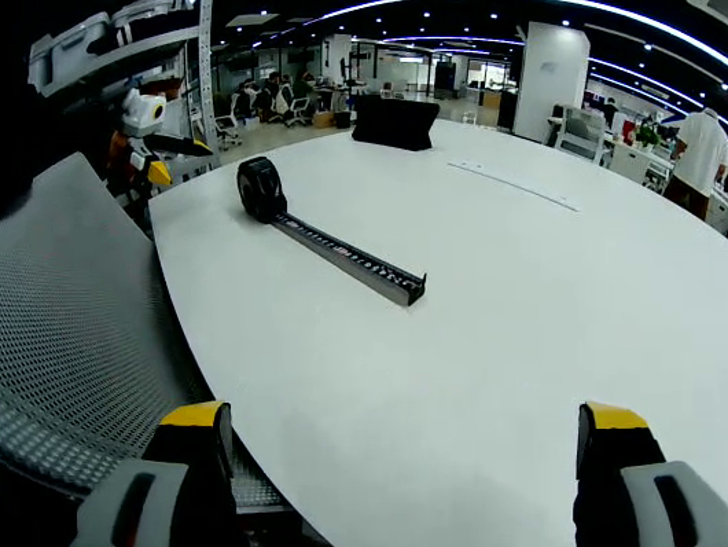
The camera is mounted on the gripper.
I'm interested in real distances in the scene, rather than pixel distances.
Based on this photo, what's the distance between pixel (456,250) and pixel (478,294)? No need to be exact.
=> 3 in
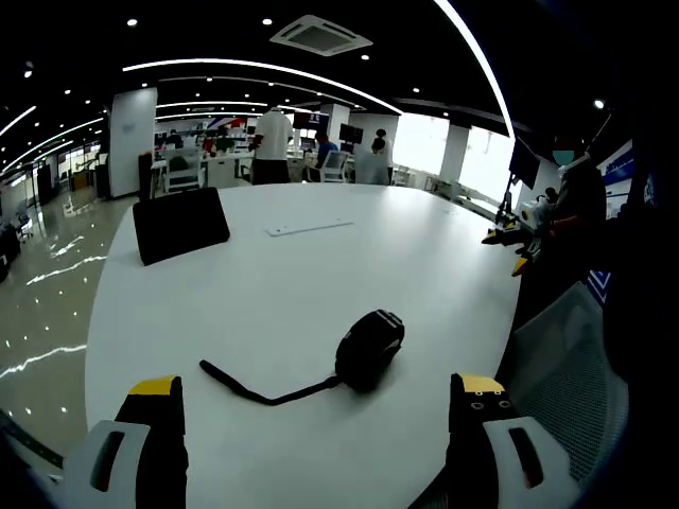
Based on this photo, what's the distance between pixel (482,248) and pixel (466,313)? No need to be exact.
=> 21 in
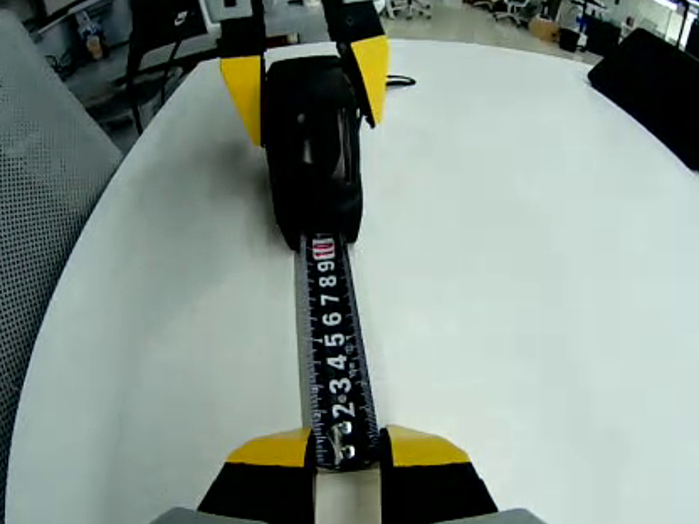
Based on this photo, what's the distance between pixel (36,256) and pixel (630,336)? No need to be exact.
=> 15 in
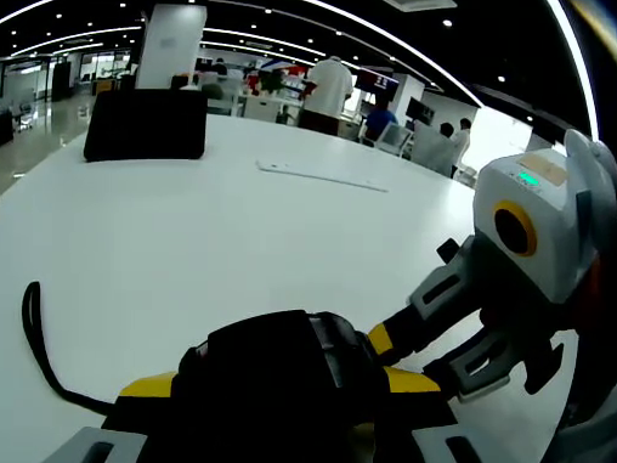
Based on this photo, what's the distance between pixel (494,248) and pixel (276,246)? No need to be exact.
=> 8 in
